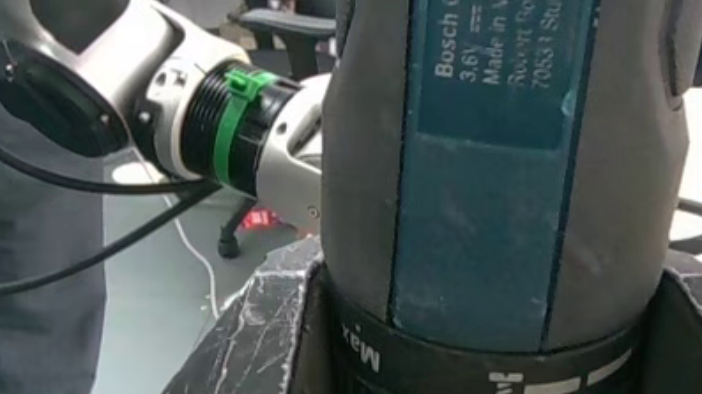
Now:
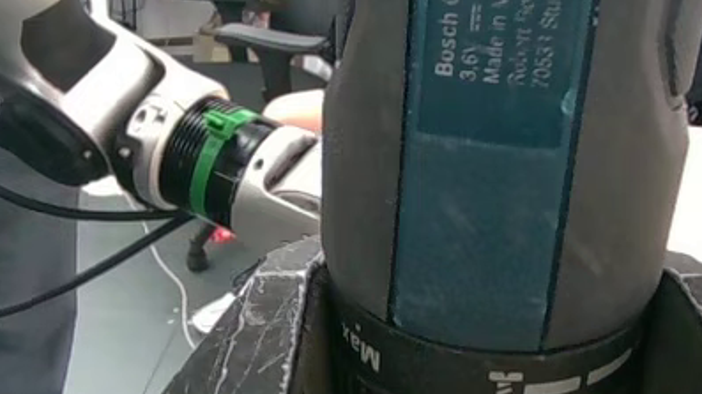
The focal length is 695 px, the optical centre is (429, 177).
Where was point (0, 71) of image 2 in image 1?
[13, 35]
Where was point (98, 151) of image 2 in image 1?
[116, 115]
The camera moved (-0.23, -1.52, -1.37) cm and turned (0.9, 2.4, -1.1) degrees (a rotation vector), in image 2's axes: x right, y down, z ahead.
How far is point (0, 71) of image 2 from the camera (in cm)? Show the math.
Same point in image 1: (13, 35)
Lens distortion: too large to triangulate
Estimated depth ≈ 28.3 cm
